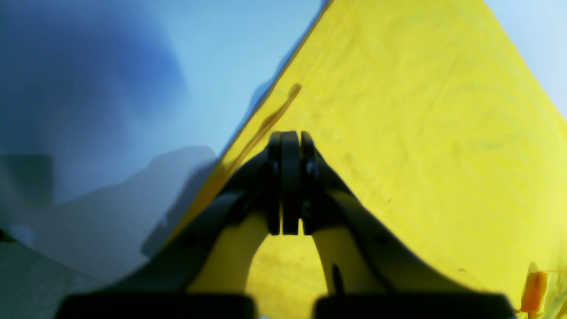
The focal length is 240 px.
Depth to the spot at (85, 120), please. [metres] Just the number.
0.152
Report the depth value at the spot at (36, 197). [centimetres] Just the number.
14.3
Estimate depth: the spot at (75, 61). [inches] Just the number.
5.9
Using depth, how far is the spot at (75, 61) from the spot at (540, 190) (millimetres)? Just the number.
516
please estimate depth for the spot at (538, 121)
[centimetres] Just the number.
30.7
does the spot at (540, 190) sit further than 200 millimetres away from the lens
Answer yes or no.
Yes.
